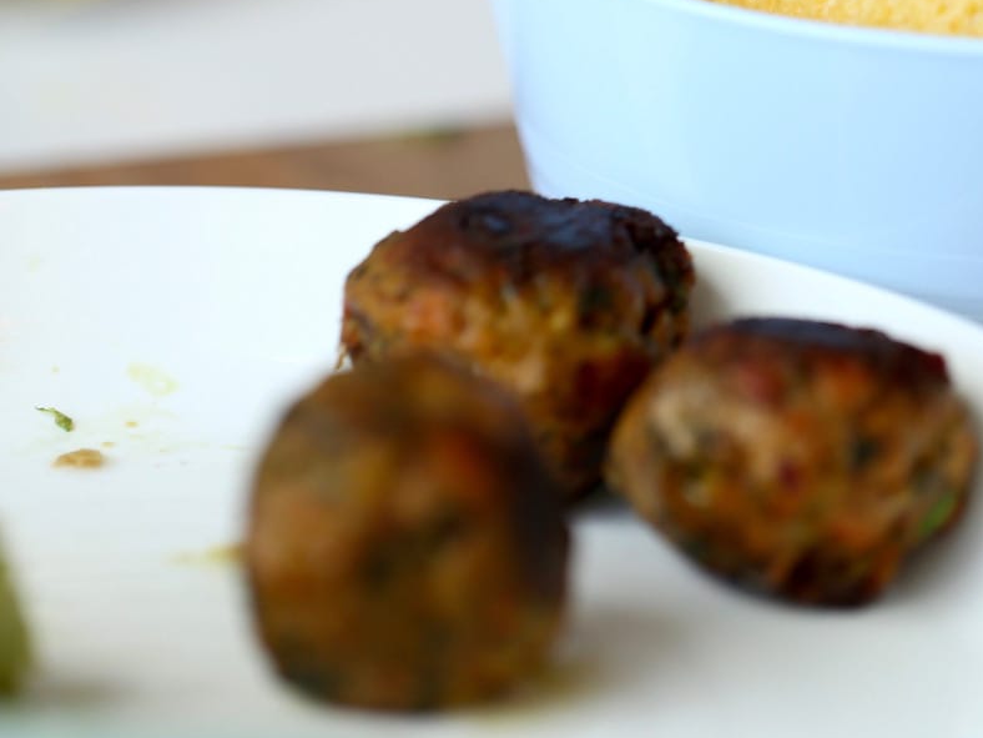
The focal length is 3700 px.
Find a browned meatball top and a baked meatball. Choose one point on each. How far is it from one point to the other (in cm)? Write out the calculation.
Browned meatball top: pixel (533, 310), depth ≈ 39.8 cm
Baked meatball: pixel (797, 456), depth ≈ 37.3 cm
Difference across the image ≈ 3.0 cm
Depth difference = 39.8 - 37.3 = 2.5 cm
Total distance = sqrt(difference across the image^2 + depth difference^2) = sqrt(3.0^2 + 2.5^2) = 3.9 cm
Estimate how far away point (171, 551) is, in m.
0.405
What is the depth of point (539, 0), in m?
0.451
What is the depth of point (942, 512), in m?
0.385
